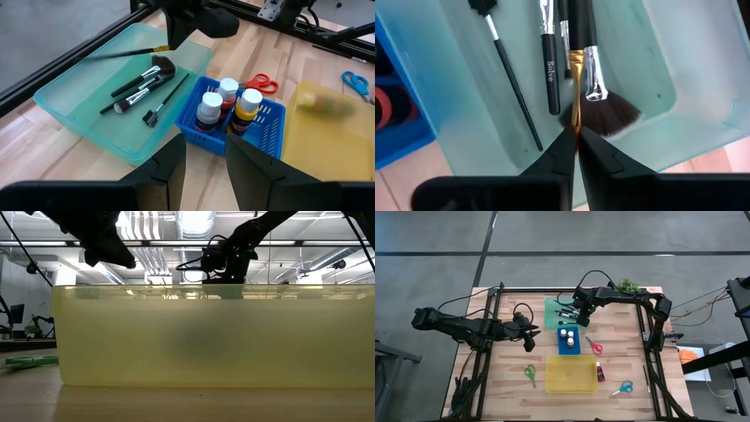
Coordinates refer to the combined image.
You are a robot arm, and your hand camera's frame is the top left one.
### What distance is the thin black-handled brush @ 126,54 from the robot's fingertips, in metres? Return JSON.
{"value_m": 0.367}

